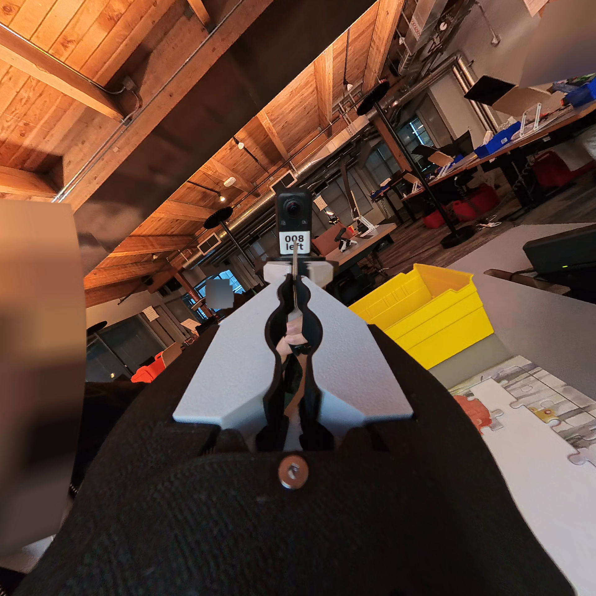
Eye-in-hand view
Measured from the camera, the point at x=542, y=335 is 32.1 cm away.
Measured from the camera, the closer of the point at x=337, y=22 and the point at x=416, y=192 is the point at x=337, y=22.
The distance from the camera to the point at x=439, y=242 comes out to 333.6 cm.
